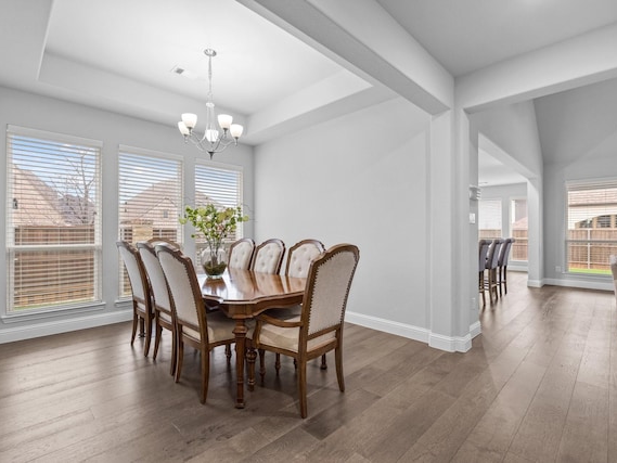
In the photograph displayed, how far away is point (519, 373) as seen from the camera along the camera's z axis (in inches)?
109

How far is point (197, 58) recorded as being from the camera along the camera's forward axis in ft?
11.4

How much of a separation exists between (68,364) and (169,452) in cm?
177

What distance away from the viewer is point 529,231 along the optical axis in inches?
282

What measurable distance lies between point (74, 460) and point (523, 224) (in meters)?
11.6

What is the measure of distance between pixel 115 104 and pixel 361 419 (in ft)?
13.8

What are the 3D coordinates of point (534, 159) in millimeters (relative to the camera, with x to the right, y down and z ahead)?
(4314, -1371, 6522)

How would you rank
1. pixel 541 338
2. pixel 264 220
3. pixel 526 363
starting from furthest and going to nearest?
1. pixel 264 220
2. pixel 541 338
3. pixel 526 363

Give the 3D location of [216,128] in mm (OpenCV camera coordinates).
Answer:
(-1333, -1485, 4808)

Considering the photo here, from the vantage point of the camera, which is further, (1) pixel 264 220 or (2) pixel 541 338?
(1) pixel 264 220

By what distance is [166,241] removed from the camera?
4084 mm

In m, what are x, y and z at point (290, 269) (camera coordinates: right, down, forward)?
(-0.19, 0.38, 3.35)

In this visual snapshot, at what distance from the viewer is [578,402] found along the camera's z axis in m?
2.30

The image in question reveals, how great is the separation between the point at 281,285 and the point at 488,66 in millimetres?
2760

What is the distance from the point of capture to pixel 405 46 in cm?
264

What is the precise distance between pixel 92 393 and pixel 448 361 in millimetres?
2894

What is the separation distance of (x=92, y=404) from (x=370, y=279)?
3.00 meters

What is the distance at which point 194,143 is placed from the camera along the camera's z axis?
4.75m

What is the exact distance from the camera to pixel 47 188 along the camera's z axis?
376 cm

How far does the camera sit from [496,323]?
4.26 meters

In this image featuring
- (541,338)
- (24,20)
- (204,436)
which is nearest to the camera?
(204,436)

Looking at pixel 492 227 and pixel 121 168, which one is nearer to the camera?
pixel 121 168

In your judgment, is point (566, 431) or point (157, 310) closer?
point (566, 431)
